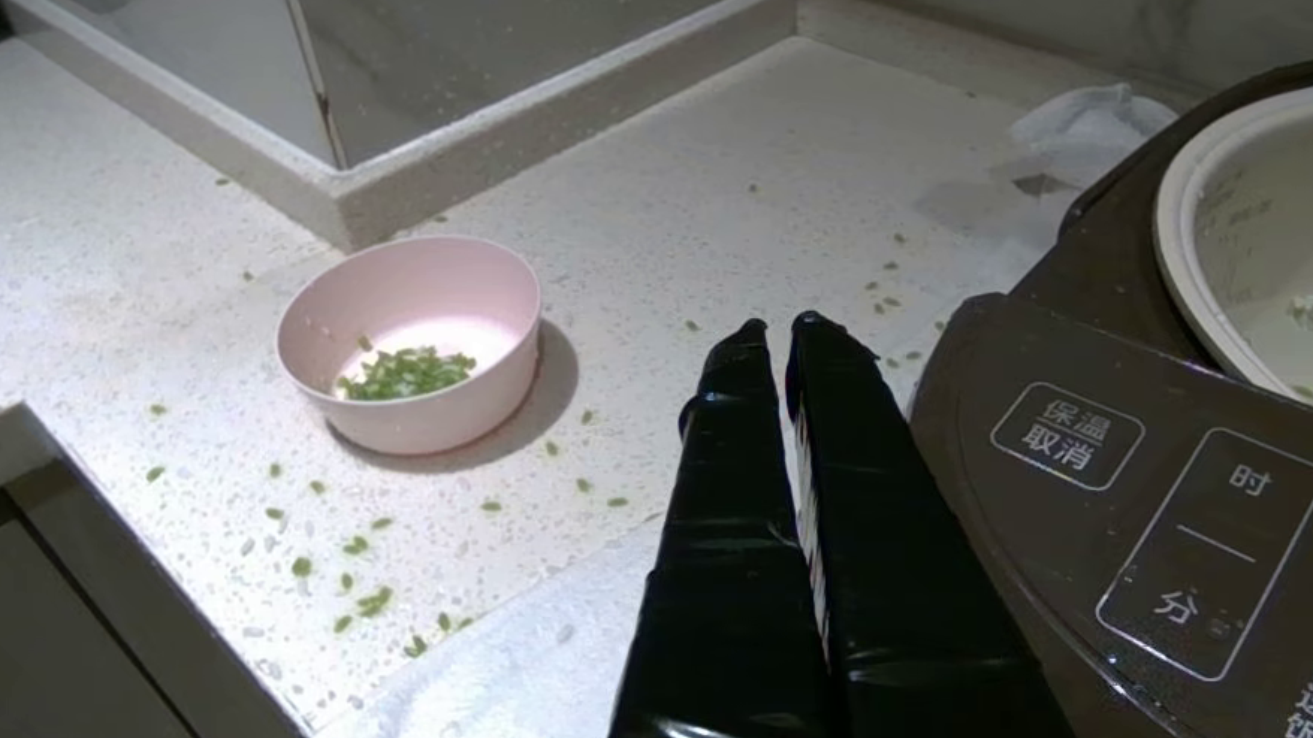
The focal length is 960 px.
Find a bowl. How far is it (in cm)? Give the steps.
Pixel: (423, 290)
Edges: (277, 345), (537, 345)
Size in the image = 537 - 277 = 260 px
True size ≈ 12.0 cm
Distance = focal length * true size / size in the image = 960 * 12.0 / 260 = 44.3 cm
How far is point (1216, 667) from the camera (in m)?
0.134
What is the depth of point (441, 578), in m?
0.379
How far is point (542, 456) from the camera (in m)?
0.426
